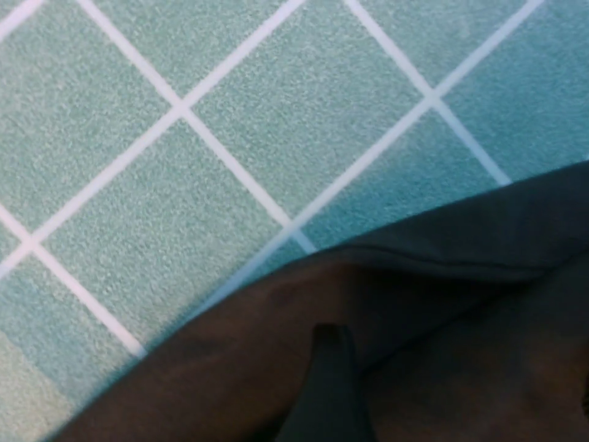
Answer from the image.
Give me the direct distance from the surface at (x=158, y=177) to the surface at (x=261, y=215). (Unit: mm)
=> 27 mm
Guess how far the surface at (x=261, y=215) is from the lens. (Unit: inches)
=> 5.5 in
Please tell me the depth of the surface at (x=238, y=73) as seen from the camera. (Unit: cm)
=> 13.7 cm
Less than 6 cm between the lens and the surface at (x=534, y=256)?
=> nope
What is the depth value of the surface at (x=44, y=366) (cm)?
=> 13.4 cm
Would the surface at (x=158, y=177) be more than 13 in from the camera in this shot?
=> nope
